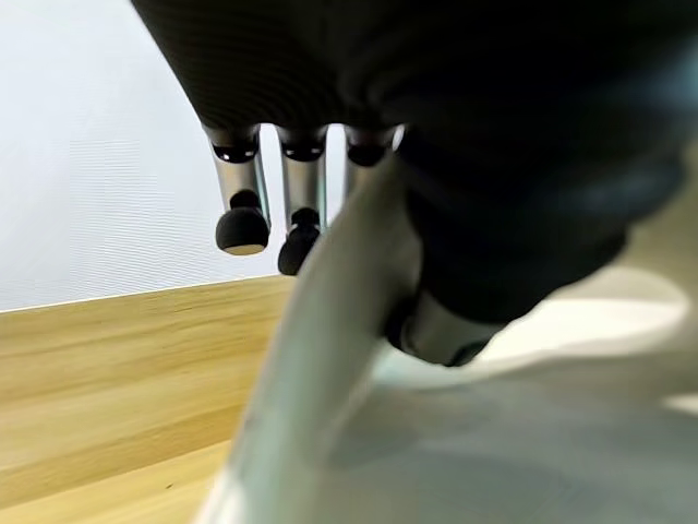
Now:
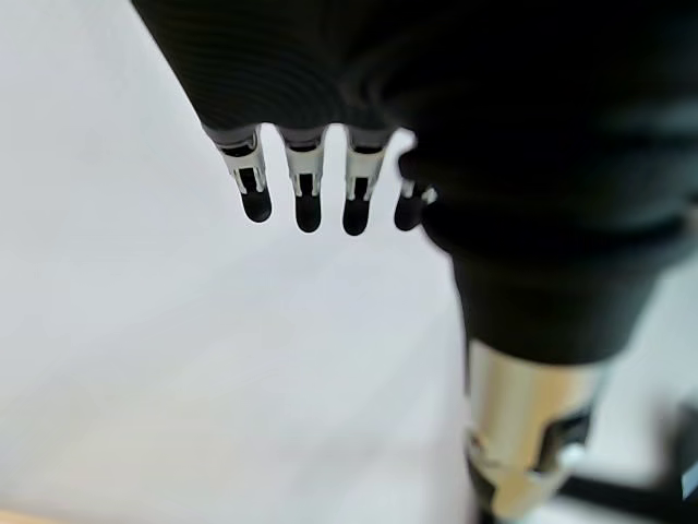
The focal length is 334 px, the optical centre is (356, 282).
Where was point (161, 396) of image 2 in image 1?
[76, 198]
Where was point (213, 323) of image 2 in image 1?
[102, 127]
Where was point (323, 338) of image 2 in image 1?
hidden
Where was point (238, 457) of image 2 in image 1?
[178, 239]
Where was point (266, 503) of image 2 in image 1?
[219, 269]
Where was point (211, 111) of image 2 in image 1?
on the gripper
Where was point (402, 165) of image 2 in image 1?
on the gripper
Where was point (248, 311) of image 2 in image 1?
[136, 111]
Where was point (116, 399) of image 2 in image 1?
[28, 207]
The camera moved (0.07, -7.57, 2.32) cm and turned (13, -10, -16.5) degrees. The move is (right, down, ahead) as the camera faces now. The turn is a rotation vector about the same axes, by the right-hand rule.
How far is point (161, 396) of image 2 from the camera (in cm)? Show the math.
In image 1: (76, 198)
Lens distortion: small
Without the rotation = (76, 198) rotated by (-13, 10, 16.5) degrees = (192, 223)
Shift in y = 223 - 396 = -173 px
Pixels from centre = 223 - 282 = -59 px
Depth = (focal length * move down - pixels from centre * move ahead) / shift = (334 * (-7.57) - (-59) * 2.32) / (-173) = (-2528.38 - (-136.88)) / (-173) = -2391.5 / (-173) = 13.8 cm
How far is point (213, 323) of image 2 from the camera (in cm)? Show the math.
In image 1: (102, 127)
Lens distortion: small
Without the rotation = (102, 127) rotated by (-13, 10, 16.5) degrees = (234, 175)
Shift in y = 175 - 323 = -148 px
Pixels from centre = 175 - 282 = -107 px
Depth = (focal length * move down - pixels from centre * move ahead) / shift = (334 * (-7.57) - (-107) * 2.32) / (-148) = (-2528.38 - (-248.24)) / (-148) = -2280.14 / (-148) = 15.4 cm
